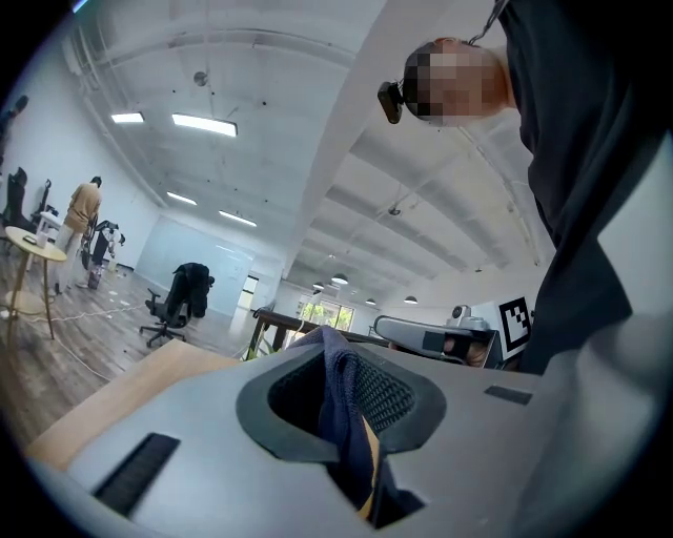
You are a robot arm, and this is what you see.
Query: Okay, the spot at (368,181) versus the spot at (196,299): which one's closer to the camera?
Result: spot at (196,299)
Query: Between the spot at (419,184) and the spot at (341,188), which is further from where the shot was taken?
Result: spot at (341,188)
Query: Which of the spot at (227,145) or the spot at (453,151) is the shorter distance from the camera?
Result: spot at (453,151)
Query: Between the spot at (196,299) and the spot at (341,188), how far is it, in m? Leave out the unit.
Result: 3.32
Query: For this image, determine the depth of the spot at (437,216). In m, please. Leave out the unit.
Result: 3.22
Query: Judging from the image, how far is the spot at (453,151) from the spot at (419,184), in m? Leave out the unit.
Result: 0.79
